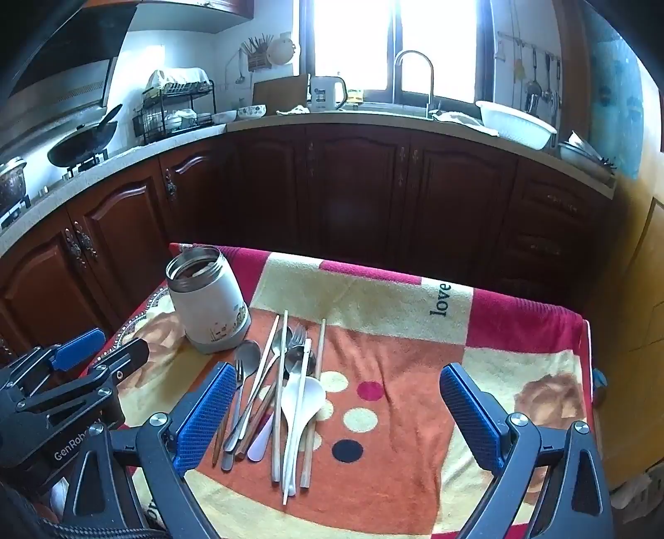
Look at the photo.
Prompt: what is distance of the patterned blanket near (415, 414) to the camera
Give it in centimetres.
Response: The patterned blanket near (415, 414) is at a depth of 27.3 centimetres.

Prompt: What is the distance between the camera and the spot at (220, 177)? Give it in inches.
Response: From the viewpoint of this photo, the spot at (220, 177) is 40.5 inches away.

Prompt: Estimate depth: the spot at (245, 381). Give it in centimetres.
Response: The camera is separated from the spot at (245, 381) by 31.1 centimetres.

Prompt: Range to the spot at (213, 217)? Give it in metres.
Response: The distance from the camera to the spot at (213, 217) is 1.071 metres.

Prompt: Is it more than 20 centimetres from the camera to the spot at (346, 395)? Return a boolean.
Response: True

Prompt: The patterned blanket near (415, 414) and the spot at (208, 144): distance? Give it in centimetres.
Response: The real-world distance between the patterned blanket near (415, 414) and the spot at (208, 144) is approximately 119.7 centimetres.

